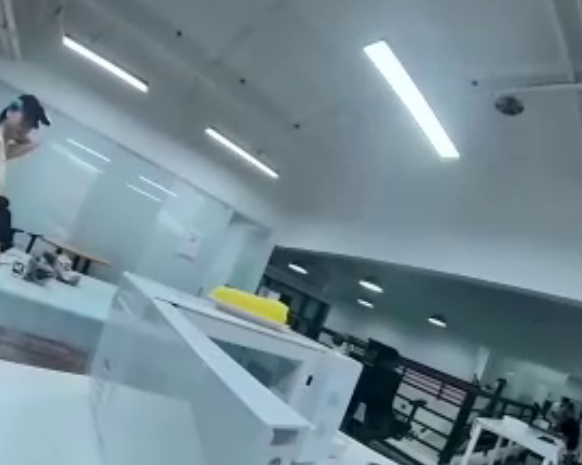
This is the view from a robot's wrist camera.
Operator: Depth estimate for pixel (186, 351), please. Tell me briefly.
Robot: 0.25m.
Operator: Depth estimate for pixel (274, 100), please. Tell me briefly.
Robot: Depth: 5.10m.
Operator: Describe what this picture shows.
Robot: A tilted view of a bright indoor workspace shows a white box-like appliance with its door open and a yellow object on top, a person in a dark cap at the left, glass partitions, and lit ceiling lights.
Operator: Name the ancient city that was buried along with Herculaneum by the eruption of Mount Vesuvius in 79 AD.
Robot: The city was Pompeii.
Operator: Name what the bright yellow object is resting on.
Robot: A white box-like appliance
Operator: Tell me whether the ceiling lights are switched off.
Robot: No, the ceiling lights are on.
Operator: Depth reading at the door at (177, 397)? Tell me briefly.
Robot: 0.23m, roughly.
